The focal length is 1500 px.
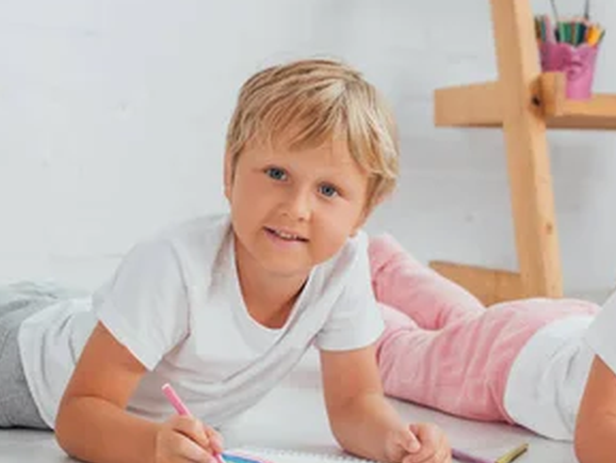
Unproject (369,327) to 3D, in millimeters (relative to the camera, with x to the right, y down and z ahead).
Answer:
(55, 86, 1344)

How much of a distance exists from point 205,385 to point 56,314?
176mm

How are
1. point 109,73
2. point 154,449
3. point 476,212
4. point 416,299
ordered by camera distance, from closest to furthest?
point 154,449 → point 416,299 → point 109,73 → point 476,212

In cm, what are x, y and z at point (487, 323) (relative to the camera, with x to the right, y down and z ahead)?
(19, 10, 160)

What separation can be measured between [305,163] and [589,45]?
59.7 inches

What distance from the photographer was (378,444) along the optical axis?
1.25 metres

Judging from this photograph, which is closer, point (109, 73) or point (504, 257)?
point (109, 73)

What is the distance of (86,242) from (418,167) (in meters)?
0.68

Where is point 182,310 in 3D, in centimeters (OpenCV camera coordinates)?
(-10, 7, 125)

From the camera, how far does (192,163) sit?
252 cm

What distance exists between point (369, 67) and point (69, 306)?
1.37 metres

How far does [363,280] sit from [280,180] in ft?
0.58

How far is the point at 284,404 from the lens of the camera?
5.42 feet

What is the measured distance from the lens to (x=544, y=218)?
2.37m

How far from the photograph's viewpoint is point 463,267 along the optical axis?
8.68 feet

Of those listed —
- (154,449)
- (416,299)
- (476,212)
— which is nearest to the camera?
(154,449)

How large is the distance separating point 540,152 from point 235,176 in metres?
1.23

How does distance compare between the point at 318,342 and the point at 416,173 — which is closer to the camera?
the point at 318,342

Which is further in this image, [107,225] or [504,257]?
[504,257]

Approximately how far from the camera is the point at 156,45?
8.12 ft

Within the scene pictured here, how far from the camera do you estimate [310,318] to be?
1305 mm

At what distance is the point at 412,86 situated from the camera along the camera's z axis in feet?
9.05

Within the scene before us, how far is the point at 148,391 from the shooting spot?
1.35 meters
